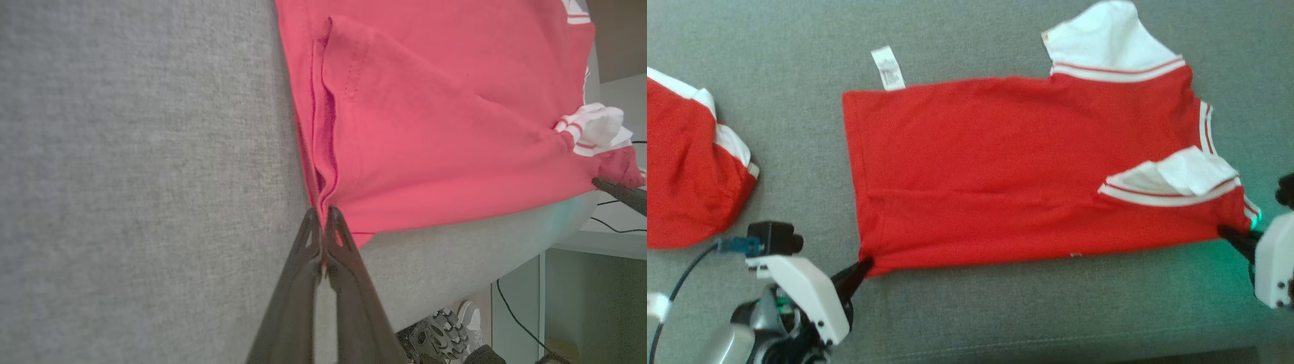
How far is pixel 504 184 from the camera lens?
19.1 cm

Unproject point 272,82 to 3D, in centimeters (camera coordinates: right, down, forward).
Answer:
(-2.1, -4.6, 10.2)

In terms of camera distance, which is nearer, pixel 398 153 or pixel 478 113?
pixel 398 153

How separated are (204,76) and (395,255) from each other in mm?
136

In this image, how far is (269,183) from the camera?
106 mm

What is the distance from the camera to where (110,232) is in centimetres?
8.1

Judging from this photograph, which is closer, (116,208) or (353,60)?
(116,208)

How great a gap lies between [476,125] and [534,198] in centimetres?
10.5

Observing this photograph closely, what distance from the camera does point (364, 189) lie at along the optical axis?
0.125 meters

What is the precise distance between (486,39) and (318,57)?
0.152 m

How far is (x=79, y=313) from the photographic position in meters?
0.080

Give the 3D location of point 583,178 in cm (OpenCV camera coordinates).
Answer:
(29.4, -1.6, 26.6)

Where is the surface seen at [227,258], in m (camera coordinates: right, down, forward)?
(-0.040, 0.027, 0.102)

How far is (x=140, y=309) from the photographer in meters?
0.089

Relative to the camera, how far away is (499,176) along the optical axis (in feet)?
0.621

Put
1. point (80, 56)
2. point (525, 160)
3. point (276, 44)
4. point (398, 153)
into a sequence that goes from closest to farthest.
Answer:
point (80, 56) < point (276, 44) < point (398, 153) < point (525, 160)

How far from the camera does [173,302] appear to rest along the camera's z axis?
95 millimetres

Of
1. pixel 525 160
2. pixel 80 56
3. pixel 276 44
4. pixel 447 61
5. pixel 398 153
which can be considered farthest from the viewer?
pixel 525 160

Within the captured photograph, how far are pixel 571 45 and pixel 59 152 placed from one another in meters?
0.444

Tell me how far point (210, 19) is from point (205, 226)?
77mm

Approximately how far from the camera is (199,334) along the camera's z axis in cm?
10.2

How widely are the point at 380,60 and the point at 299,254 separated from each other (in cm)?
10.0

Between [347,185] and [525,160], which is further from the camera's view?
[525,160]
